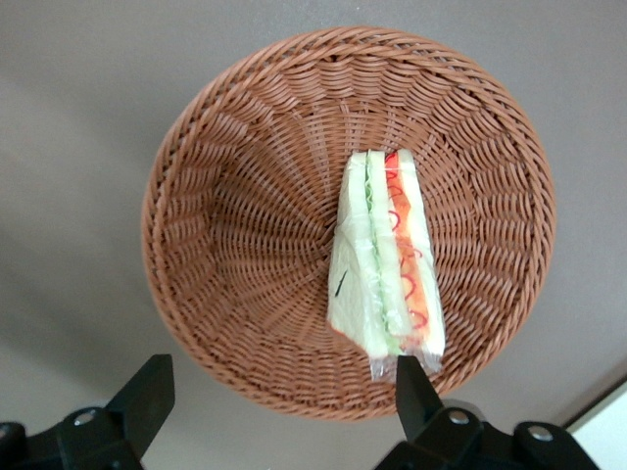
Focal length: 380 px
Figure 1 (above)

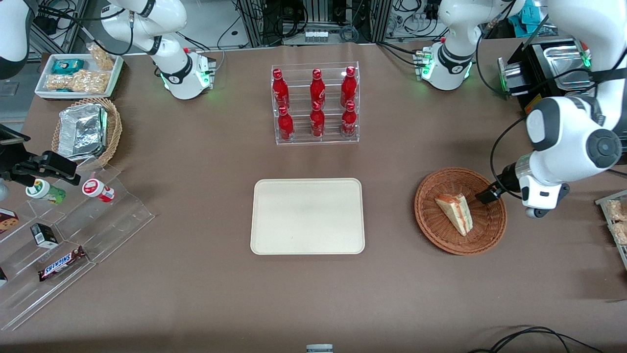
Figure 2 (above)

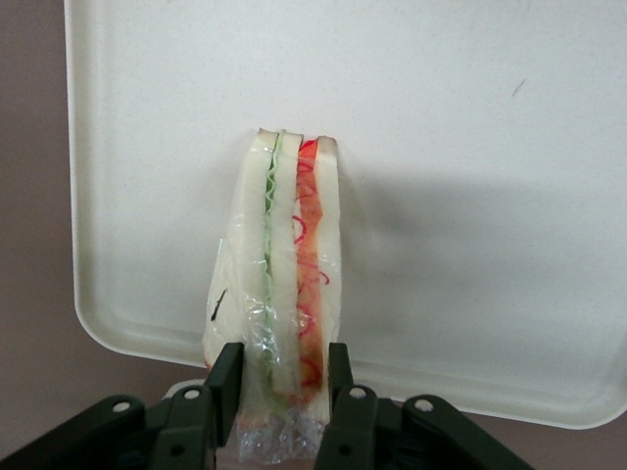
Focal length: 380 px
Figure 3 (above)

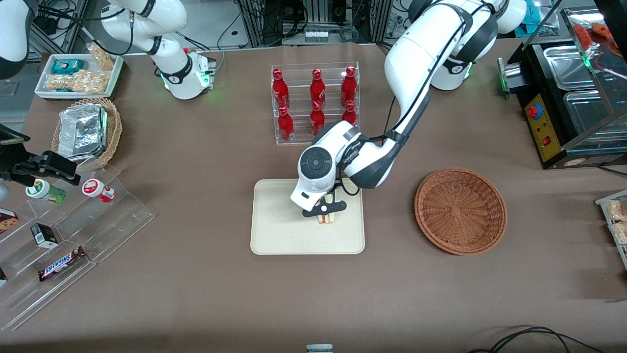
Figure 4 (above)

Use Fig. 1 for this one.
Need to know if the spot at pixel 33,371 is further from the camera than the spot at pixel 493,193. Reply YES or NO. YES.
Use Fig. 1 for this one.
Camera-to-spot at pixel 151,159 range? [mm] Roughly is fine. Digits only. 299
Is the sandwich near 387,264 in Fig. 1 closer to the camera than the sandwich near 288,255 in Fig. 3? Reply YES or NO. NO.
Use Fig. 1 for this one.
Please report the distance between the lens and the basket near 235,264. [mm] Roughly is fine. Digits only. 316
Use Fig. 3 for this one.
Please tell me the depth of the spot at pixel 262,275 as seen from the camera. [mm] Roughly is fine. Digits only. 164
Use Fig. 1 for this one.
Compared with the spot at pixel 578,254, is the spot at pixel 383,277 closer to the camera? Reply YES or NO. YES.
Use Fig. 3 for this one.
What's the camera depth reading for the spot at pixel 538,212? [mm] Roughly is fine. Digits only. 223
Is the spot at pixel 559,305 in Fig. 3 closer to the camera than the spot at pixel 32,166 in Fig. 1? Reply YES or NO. YES.
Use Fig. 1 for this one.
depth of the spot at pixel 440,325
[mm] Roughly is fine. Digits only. 216
